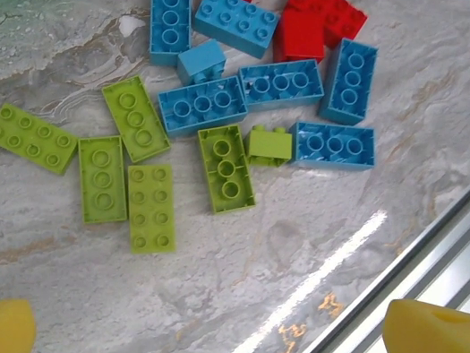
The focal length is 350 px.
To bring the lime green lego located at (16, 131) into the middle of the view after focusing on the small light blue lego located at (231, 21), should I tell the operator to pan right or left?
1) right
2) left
2
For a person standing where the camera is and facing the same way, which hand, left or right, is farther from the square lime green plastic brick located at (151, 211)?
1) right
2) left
1
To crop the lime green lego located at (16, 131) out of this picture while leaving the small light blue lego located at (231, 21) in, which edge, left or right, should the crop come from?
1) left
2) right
1
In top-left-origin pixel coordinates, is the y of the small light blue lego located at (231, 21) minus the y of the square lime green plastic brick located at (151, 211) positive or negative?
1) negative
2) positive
1
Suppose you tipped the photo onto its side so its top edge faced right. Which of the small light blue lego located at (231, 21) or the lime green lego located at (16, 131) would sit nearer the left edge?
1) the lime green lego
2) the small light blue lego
1
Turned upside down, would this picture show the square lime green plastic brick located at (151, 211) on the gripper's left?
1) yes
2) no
2
